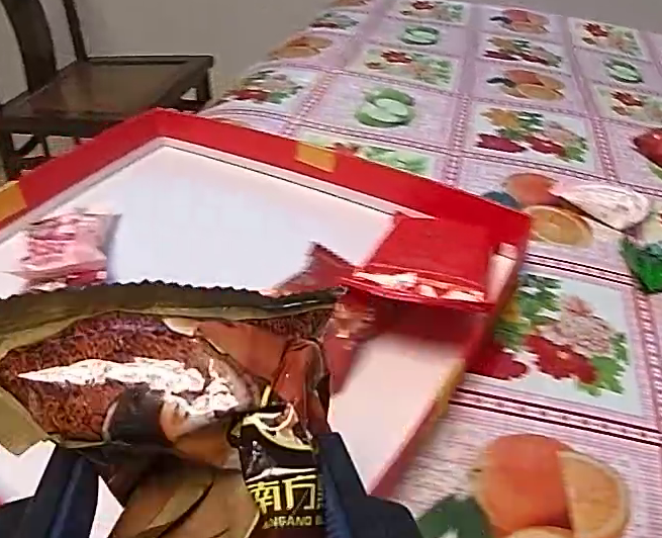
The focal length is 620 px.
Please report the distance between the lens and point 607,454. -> 22.8 cm
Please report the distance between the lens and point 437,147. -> 45.4 cm
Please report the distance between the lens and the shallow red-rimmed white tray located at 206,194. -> 36.8 cm
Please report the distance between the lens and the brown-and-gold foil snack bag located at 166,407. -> 10.1 cm
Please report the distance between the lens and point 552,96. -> 55.9 cm
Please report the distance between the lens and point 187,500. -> 10.0 cm
